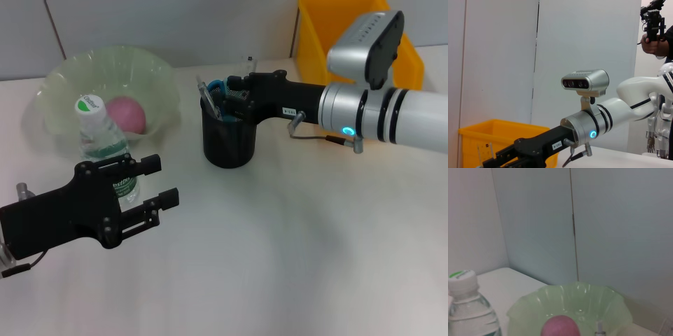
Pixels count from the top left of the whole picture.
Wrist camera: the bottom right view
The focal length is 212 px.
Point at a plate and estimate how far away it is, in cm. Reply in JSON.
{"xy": [589, 304], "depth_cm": 44.7}
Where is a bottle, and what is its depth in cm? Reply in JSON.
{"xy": [467, 308], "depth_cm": 23.8}
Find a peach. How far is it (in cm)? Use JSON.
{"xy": [560, 326], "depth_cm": 32.6}
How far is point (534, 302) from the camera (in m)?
0.435
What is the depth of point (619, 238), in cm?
38.0
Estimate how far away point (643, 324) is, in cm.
39.2
